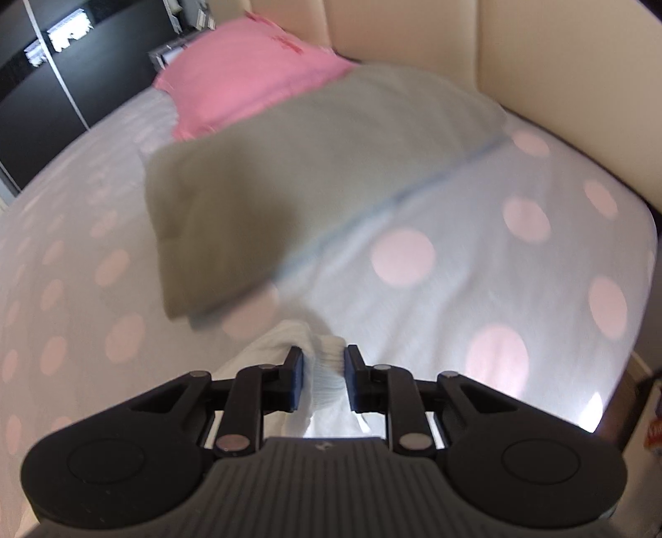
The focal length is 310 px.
<question>Note to self: check how much farther pixel (103, 64) is from the camera than pixel (238, 169). (in cm)</question>
<answer>103.8 centimeters</answer>
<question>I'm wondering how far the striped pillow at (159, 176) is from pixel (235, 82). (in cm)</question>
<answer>This photo doesn't show any striped pillow.</answer>
<question>Is there a pink pillow in view? True or false?</question>
<answer>True</answer>
<question>How far from the camera would you say pixel (470, 289) is, in cm?</question>
<answer>29.0 centimeters</answer>
